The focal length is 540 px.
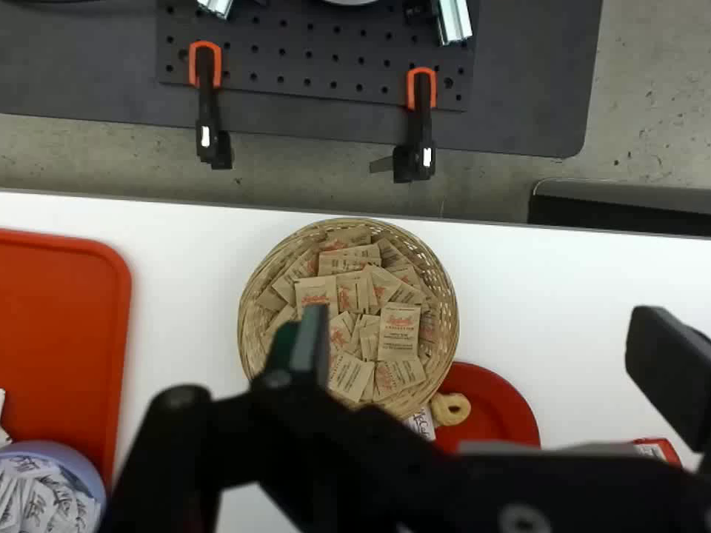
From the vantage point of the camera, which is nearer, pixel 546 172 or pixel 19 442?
pixel 19 442

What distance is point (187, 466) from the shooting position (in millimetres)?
90

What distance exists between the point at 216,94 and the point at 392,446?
0.513 m

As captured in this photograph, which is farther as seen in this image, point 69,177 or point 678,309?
point 69,177

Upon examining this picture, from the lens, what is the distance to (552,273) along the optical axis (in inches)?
25.72

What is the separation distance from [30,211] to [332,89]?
33.4 centimetres

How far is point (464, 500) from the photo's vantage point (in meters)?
0.074

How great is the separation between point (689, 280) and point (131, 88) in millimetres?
681

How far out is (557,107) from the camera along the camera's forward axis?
58.4cm

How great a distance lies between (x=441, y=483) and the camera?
0.263 ft

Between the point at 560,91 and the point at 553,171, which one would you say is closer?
the point at 560,91

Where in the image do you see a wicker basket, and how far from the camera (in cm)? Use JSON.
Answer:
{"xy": [254, 295], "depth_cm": 55.6}

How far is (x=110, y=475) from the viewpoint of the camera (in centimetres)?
59.5

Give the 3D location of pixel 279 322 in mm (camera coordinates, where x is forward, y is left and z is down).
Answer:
(586, 81, 60)

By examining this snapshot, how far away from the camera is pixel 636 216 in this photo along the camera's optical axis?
3.648ft

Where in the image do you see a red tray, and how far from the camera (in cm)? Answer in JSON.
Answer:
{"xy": [9, 312], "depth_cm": 57.2}

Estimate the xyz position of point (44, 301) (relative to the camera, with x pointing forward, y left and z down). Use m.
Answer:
(0.574, 0.321, 0.036)

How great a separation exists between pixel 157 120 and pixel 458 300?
15.04 inches

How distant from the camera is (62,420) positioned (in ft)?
1.939
